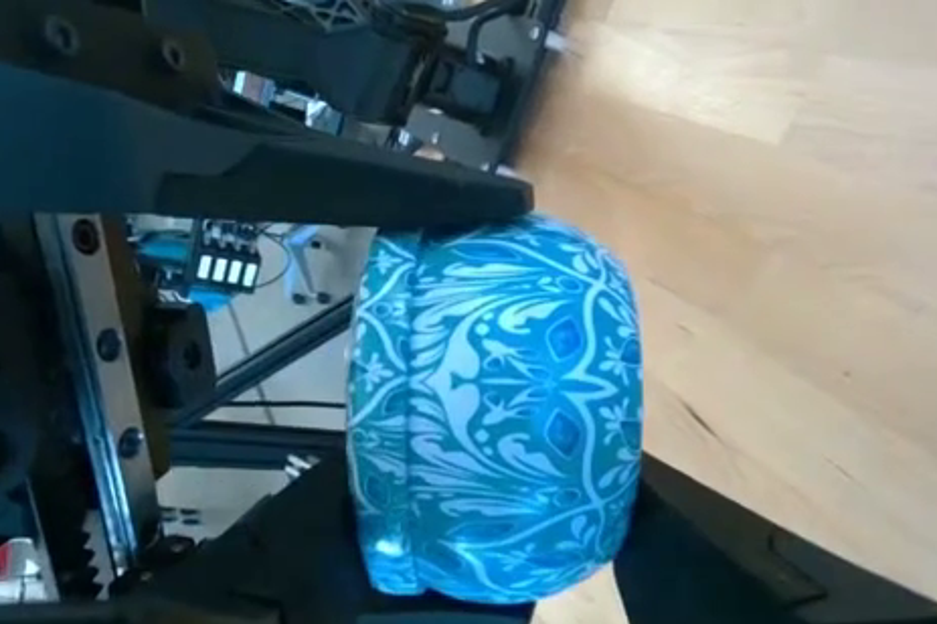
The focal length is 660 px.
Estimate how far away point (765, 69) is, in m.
0.352
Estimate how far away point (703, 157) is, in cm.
38.3
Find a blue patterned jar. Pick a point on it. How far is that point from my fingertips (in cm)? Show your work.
Where the fingertips would meet: pixel (493, 471), depth ≈ 10.9 cm
Blue patterned jar: pixel (494, 375), depth ≈ 8.3 cm
Ahead = object depth − fingertip depth = 8.3 − 10.9 = -2.6 cm
Right of the fingertips ≈ -0.2 cm
Down from the fingertips ≈ -1.6 cm
Distance = √(ahead² + right² + down²) = √((-2.6)² + (-0.2)² + (-1.6)²) = 3.1 cm
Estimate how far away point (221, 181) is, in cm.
9.5
